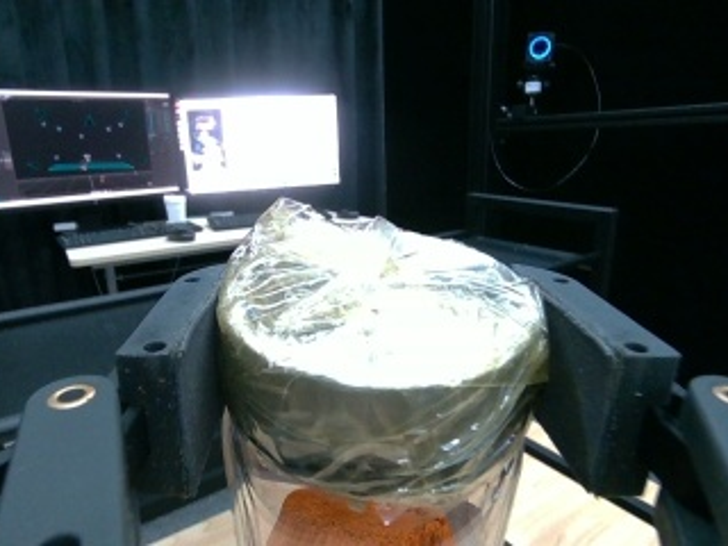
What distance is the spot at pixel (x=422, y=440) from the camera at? 0.070 meters.
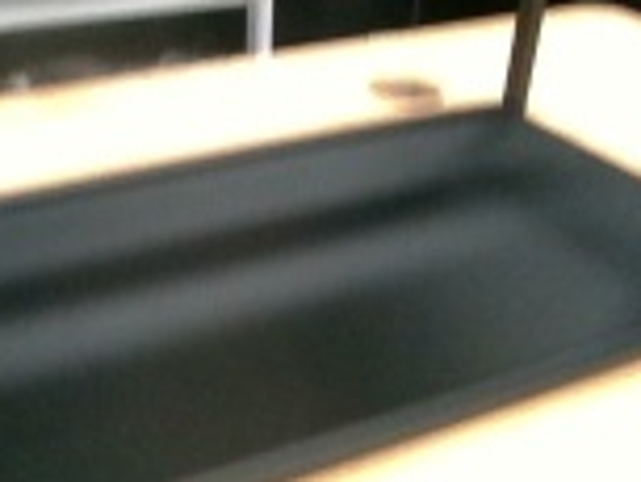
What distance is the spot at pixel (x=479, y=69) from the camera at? 0.566 meters.
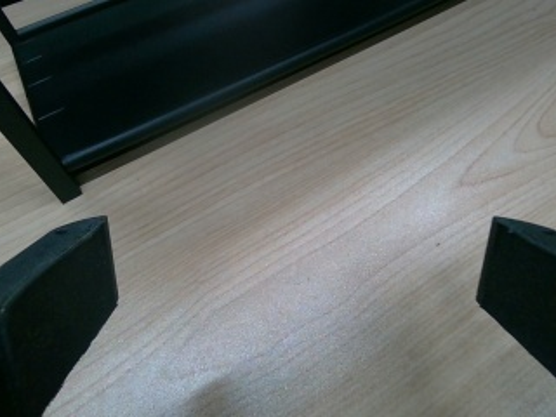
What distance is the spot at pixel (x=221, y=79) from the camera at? 0.228 meters.
